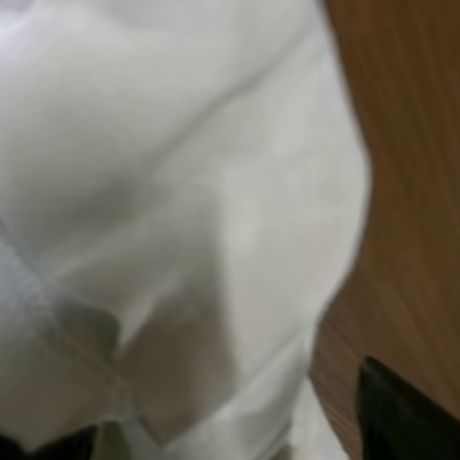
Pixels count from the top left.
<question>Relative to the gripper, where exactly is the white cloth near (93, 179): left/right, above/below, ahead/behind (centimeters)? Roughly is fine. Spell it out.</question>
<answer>Left by three centimetres, up by four centimetres, forward by two centimetres.</answer>
